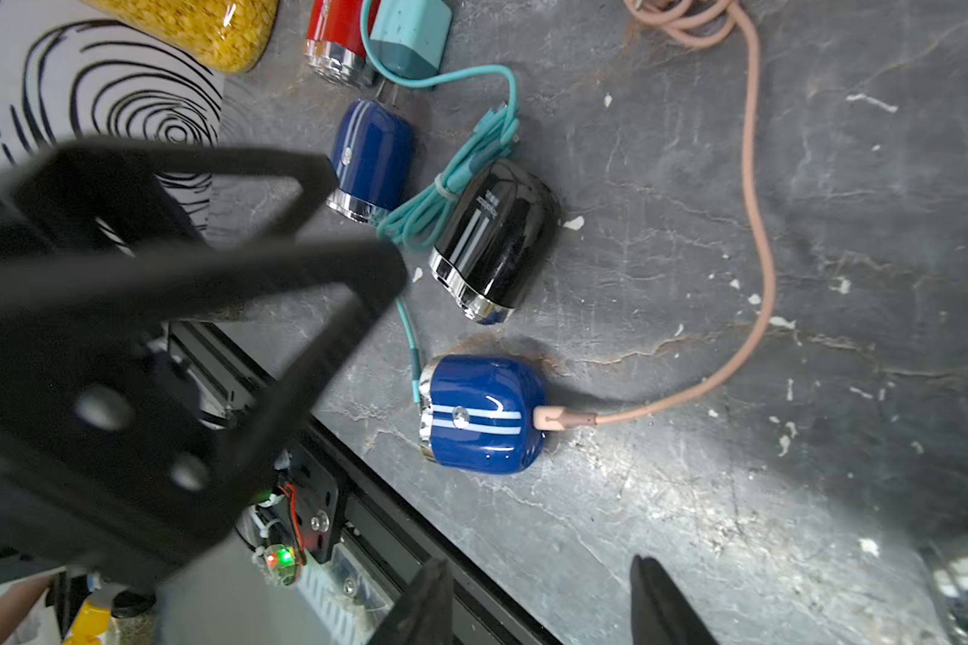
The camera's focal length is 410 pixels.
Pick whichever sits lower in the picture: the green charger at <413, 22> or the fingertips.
the fingertips
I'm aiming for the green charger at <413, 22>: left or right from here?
left
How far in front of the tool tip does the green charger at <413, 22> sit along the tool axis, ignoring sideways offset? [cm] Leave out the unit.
22.1
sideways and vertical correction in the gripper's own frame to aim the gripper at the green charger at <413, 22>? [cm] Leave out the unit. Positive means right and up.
(-7.4, 13.8)
